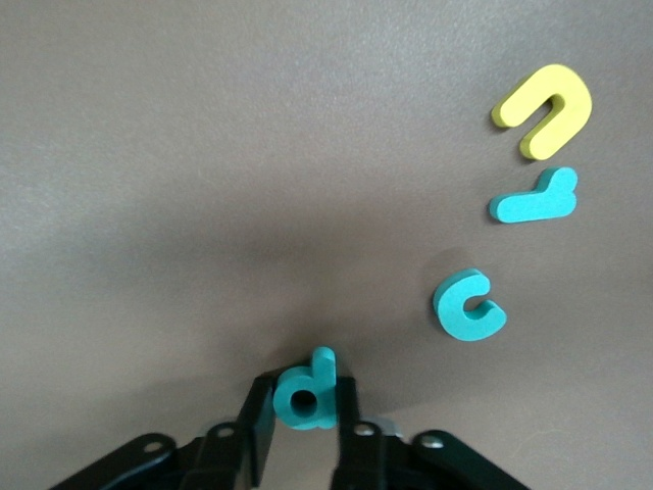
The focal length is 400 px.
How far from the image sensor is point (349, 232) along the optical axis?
0.139m

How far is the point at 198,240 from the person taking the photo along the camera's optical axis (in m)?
0.141

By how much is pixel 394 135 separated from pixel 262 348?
0.091 metres

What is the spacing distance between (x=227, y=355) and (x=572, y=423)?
14.0 cm

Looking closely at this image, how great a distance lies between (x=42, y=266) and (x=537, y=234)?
179mm

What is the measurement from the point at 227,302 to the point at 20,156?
86 mm

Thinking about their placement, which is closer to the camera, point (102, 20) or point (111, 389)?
point (102, 20)

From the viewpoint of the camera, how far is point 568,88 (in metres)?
0.119

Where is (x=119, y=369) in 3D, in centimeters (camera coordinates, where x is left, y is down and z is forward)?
(8.3, 4.7, 15.5)

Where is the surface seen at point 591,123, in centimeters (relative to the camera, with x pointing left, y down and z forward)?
(-8.5, -4.1, 12.7)

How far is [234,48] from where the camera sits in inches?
4.88

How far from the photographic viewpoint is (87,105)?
0.424 feet

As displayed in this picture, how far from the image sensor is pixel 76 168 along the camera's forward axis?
135 millimetres

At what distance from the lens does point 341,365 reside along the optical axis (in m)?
0.152

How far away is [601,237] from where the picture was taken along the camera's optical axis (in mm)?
137

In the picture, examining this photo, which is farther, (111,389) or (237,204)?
(111,389)

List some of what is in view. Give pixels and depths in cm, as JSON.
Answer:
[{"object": "brown table", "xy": [204, 153], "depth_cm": 13.3}]

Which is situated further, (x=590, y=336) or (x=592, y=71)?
(x=590, y=336)
